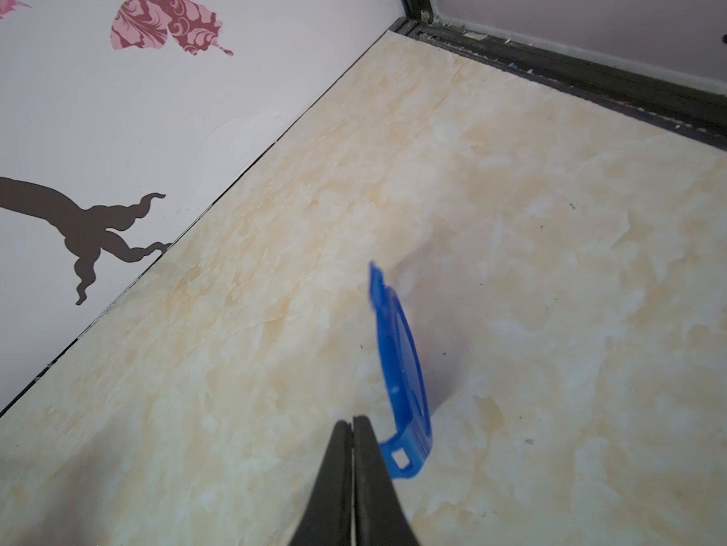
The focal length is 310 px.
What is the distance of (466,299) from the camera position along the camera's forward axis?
240 mm

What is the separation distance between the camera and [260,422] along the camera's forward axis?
28.1cm

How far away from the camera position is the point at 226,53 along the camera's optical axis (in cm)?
41.5

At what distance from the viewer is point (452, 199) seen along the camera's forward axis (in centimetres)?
28.6

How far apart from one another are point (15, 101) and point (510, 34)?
0.62m

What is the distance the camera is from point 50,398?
1.623ft

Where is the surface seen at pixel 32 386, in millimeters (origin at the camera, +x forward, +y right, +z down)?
(551, -618, 199)

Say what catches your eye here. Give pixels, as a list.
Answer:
- blue lid [400, 360]

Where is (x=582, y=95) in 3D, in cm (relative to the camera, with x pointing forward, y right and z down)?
(29.0, 20.5, -15.5)

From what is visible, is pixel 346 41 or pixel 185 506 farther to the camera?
pixel 346 41

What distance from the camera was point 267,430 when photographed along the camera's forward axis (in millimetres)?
274

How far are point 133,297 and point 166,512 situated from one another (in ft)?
1.14

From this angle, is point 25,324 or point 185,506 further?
point 25,324

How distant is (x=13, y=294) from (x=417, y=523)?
2.181ft

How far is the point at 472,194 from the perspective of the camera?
27.8cm

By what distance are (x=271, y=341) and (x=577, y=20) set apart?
1.425 ft

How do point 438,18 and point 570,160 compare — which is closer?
point 570,160

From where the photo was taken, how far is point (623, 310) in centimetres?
19.2
